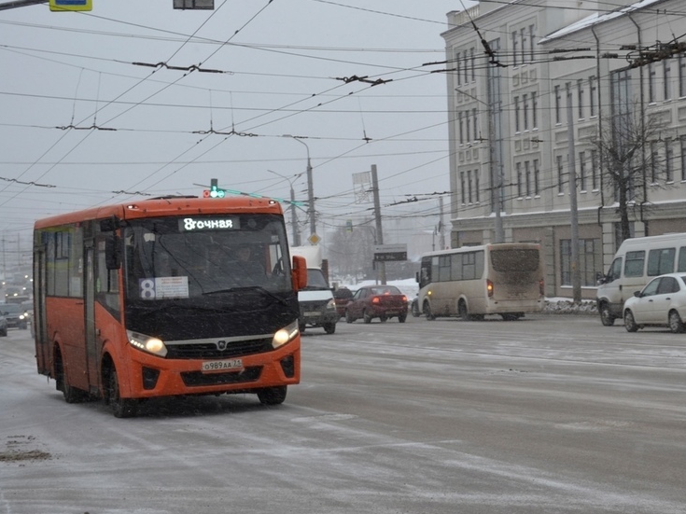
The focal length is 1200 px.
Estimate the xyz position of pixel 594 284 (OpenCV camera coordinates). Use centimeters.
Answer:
(1208, 130, 5779)

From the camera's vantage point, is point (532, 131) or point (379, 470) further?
point (532, 131)

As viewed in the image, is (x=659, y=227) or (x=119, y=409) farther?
(x=659, y=227)

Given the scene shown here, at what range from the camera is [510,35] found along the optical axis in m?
64.5

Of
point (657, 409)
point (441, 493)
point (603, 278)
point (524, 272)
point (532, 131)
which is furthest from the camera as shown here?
point (532, 131)

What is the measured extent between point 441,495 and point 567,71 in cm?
5314

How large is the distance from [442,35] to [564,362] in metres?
54.3

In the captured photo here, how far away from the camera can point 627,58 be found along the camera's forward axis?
87.4 ft

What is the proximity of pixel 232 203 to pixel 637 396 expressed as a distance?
5.19 m

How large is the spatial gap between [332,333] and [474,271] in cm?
1005

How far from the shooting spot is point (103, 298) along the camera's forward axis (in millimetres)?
14324

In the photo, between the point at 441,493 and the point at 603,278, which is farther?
the point at 603,278

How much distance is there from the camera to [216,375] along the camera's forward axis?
13.5 metres

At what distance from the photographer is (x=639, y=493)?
7.54 meters

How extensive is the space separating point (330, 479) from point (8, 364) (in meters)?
21.9

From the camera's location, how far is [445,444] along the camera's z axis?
10172 millimetres

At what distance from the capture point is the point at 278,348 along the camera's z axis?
45.4 ft

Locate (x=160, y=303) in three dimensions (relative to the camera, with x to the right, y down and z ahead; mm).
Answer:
(-2045, 522, 13427)

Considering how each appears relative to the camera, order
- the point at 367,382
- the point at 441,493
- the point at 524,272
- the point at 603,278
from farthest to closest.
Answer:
1. the point at 524,272
2. the point at 603,278
3. the point at 367,382
4. the point at 441,493

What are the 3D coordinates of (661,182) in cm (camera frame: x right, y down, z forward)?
(1356, -318, 5121)

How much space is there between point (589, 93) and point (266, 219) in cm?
4464

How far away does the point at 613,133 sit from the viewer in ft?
151

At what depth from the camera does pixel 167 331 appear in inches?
526
